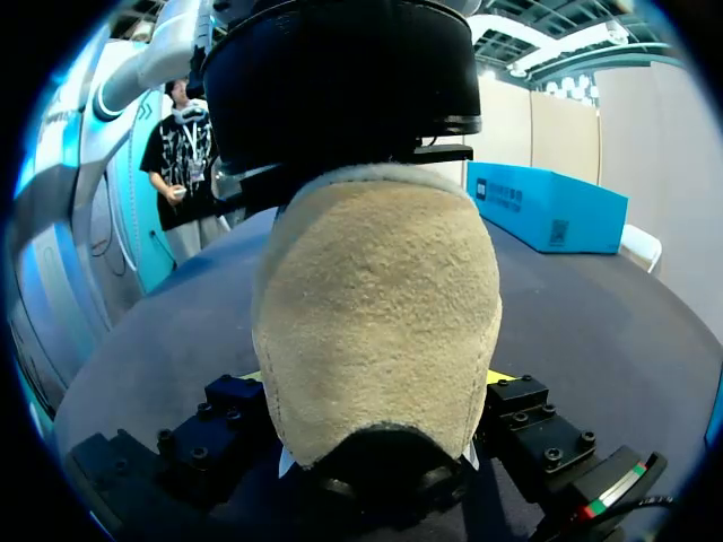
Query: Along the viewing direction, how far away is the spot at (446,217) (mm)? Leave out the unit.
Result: 56
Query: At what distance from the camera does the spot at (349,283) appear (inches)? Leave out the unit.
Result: 2.1
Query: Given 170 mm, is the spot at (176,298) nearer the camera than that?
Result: no
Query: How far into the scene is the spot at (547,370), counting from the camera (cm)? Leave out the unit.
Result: 13.5
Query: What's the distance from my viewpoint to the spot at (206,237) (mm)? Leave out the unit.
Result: 1061
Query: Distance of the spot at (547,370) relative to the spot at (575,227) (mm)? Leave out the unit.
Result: 333
